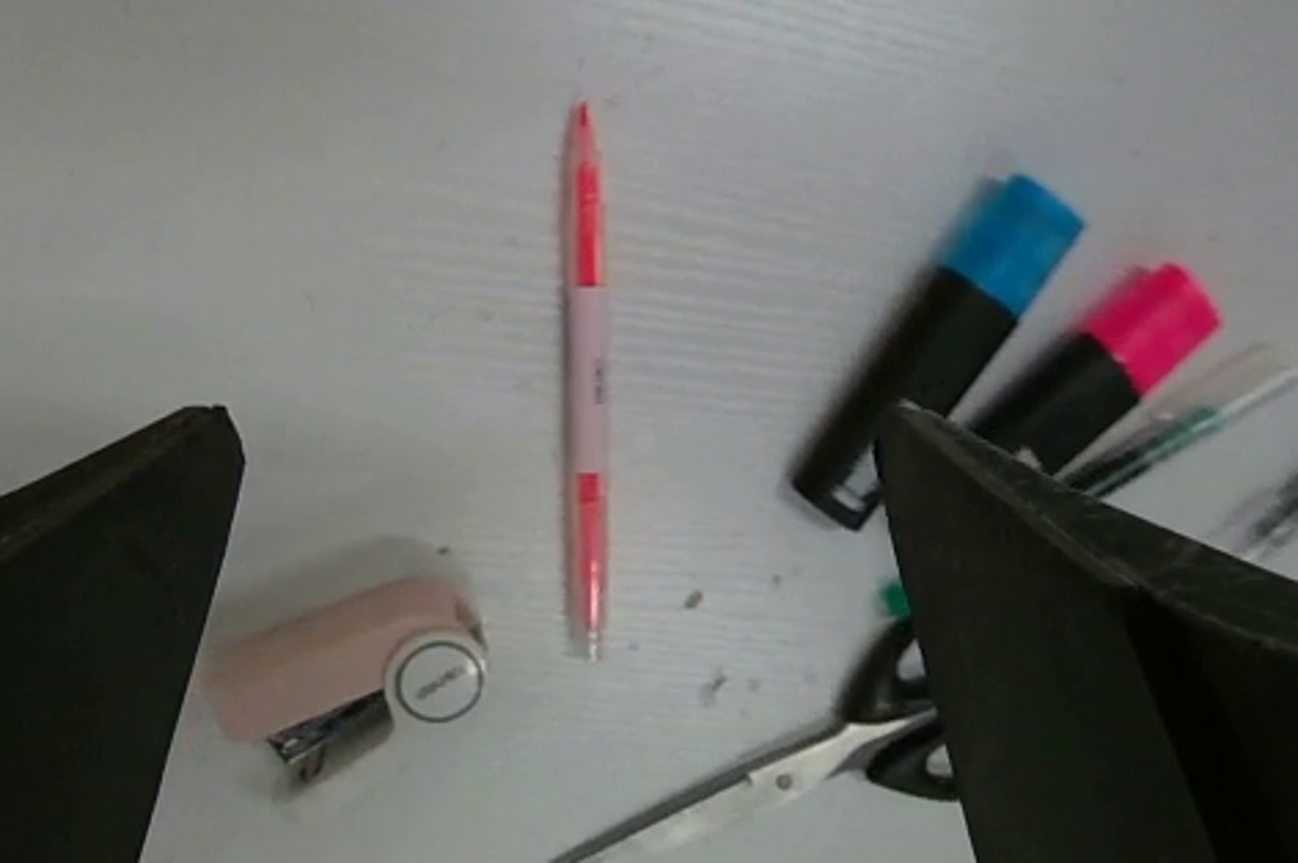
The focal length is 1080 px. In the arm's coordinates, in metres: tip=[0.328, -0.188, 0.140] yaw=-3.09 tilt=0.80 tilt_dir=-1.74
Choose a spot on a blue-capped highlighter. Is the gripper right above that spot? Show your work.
Blue-capped highlighter: pixel (1010, 248)
Spot straight below the gripper: (468, 320)
Error right in the image: about 0.141 m
Error up in the image: about 0.016 m
Image right, in the arm's axes = (cos(yaw), sin(yaw)) = (cos(-3.09), sin(-3.09)) = (-0.999, -0.052)
Image up, in the arm's axes = (-sin(yaw), cos(yaw)) = (0.052, -0.999)
Move = error right * image right + error up * image up = 0.141 * (-0.999, -0.052) + 0.016 * (0.052, -0.999) = (-0.140, -0.023) m
New position = tip + move = (0.328, -0.188) + (-0.140, -0.023) = (0.188, -0.211) m
Distance to move = sqrt((-0.140)^2 + (-0.023)^2) = 0.142 m
Lined up (within 0.02 m)? 0.142 >= 0.02, so no
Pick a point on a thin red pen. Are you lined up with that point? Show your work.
Thin red pen: pixel (587, 303)
Spot straight below the gripper: (468, 320)
Error right in the image: about 0.029 m
Error up in the image: about 0.003 m
Image right, in the arm's axes = (cos(yaw), sin(yaw)) = (cos(-3.09), sin(-3.09)) = (-0.999, -0.052)
Image up, in the arm's axes = (-sin(yaw), cos(yaw)) = (0.052, -0.999)
Move = error right * image right + error up * image up = 0.029 * (-0.999, -0.052) + 0.003 * (0.052, -0.999) = (-0.029, -0.005) m
New position = tip + move = (0.328, -0.188) + (-0.029, -0.005) = (0.299, -0.193) m
Distance to move = sqrt((-0.029)^2 + (-0.005)^2) = 0.029 m
Lined up (within 0.02 m)? 0.029 >= 0.02, so no
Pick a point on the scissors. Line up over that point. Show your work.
Scissors: pixel (886, 735)
Spot straight below the gripper: (468, 320)
Error right in the image: about 0.118 m
Error up in the image: about -0.126 m
Image right, in the arm's axes = (cos(yaw), sin(yaw)) = (cos(-3.09), sin(-3.09)) = (-0.999, -0.052)
Image up, in the arm's axes = (-sin(yaw), cos(yaw)) = (0.052, -0.999)
Move = error right * image right + error up * image up = 0.118 * (-0.999, -0.052) + (-0.126) * (0.052, -0.999) = (-0.124, 0.120) m
New position = tip + move = (0.328, -0.188) + (-0.124, 0.120) = (0.204, -0.068) m
Distance to move = sqrt((-0.124)^2 + 0.120^2) = 0.173 m
Already lined up (within 0.02 m)? 0.173 >= 0.02, so no
